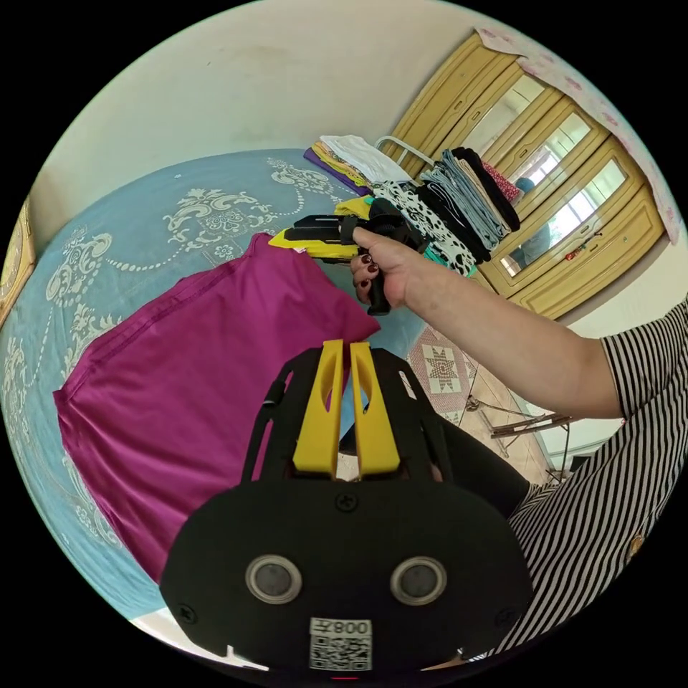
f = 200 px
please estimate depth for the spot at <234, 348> 0.29 m
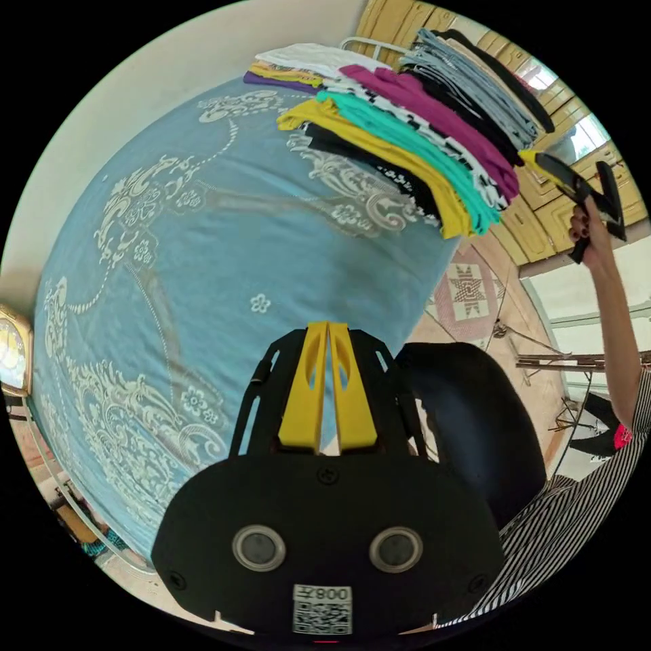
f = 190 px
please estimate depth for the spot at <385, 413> 0.07 m
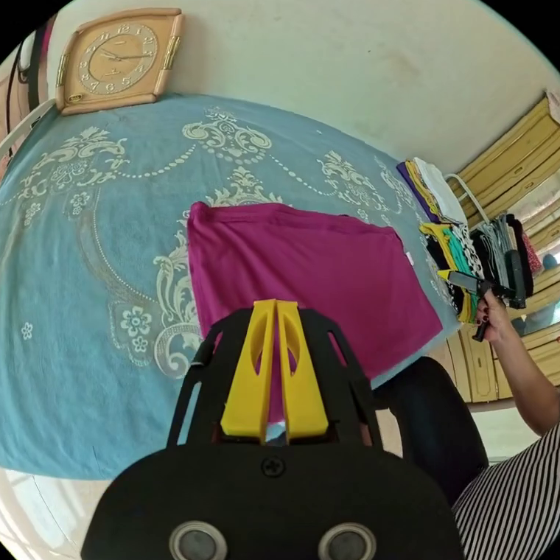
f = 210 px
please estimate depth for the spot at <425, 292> 0.58 m
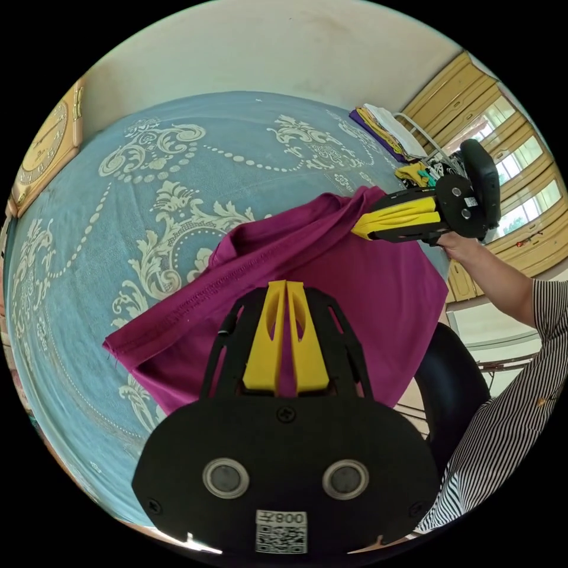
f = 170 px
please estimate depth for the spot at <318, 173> 0.32 m
